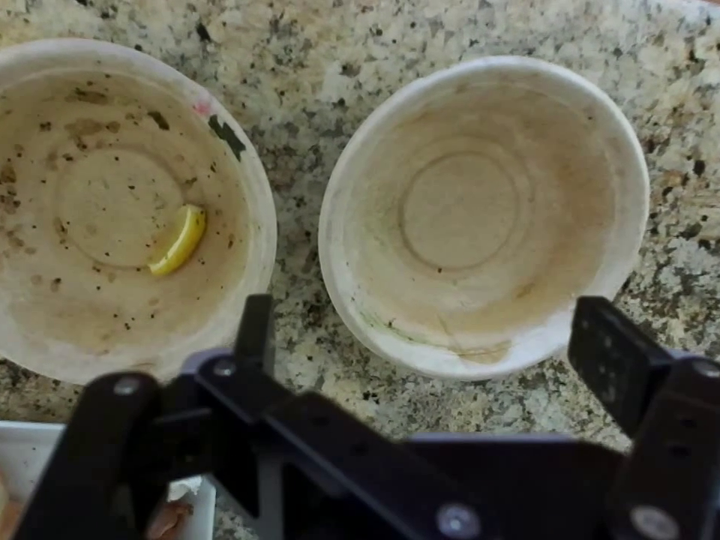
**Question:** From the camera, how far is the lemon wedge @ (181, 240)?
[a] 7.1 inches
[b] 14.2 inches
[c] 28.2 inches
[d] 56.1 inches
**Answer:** [b]

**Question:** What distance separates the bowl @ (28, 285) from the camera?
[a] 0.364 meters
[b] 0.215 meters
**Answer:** [a]

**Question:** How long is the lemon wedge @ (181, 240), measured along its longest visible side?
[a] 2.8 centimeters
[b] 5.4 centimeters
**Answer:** [b]

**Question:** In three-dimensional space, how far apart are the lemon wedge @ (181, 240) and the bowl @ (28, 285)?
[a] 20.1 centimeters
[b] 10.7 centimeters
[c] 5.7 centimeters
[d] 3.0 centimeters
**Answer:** [b]

